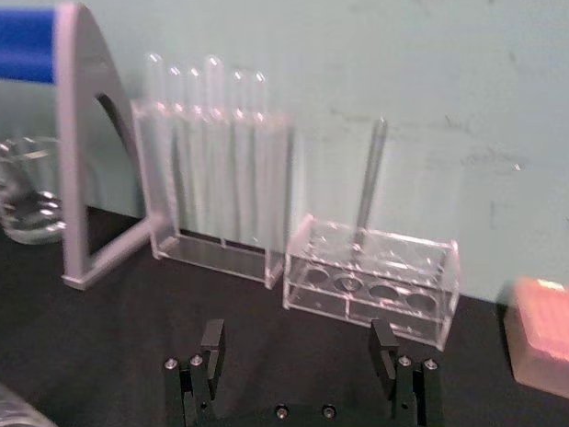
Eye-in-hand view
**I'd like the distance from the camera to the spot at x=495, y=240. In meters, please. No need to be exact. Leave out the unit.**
0.36

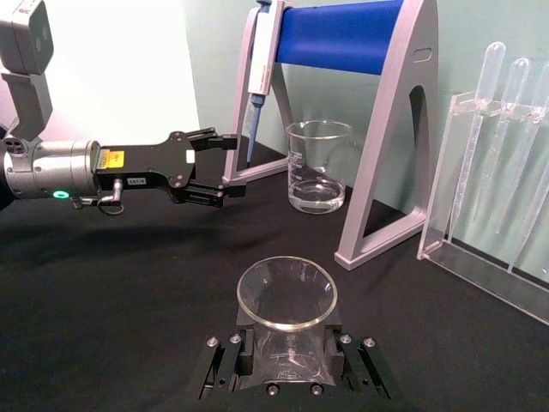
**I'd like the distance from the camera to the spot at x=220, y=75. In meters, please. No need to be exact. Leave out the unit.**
0.85

